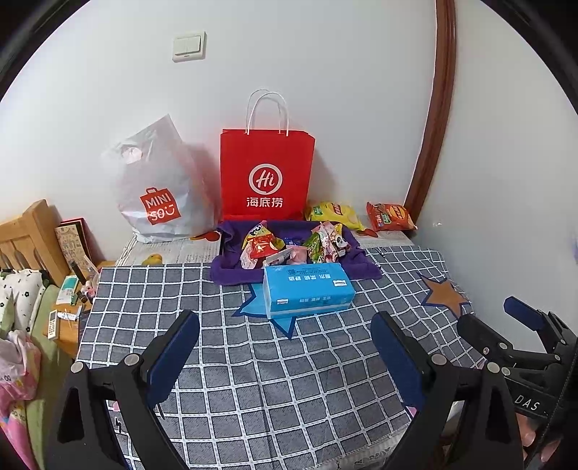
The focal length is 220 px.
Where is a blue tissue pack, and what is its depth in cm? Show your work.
Position in the image: (320, 287)
Endpoints: (306, 264), (311, 314)
Size in the image = √((311 − 306)² + (314 − 264)²) = 50 px
Real size ≈ 9.4 cm
Distance = focal length × real size / size in the image = 220 × 9.4 / 50 = 41.4 cm
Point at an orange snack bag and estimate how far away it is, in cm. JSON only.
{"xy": [384, 216], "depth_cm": 71.3}
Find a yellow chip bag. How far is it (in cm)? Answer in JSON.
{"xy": [326, 211], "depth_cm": 66.9}
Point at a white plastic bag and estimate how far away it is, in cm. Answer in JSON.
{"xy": [159, 191], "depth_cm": 45.4}
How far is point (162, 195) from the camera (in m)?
0.463
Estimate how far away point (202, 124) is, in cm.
50.4
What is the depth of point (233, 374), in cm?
28.4
